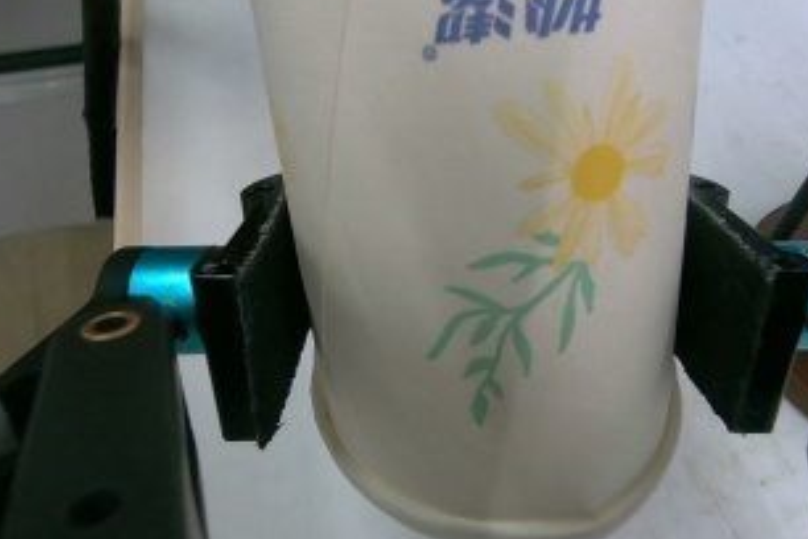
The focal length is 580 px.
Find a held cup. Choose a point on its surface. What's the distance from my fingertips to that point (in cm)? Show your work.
Where the fingertips would meet: pixel (477, 276), depth: about 11.2 cm
Held cup: pixel (473, 231), depth: about 7.1 cm
Ahead = object depth - fingertip depth = 7.1 - 11.2 = -4.1 cm
Right of the fingertips: about -0.4 cm
Down from the fingertips: about -0.8 cm
Total distance = sqrt(ahead^2 + right^2 + down^2) = sqrt((-4.1)^2 + (-0.4)^2 + (-0.8)^2) = 4.2 cm
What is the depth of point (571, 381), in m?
0.079
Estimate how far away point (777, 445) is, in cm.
18.0
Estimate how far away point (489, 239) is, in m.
0.072
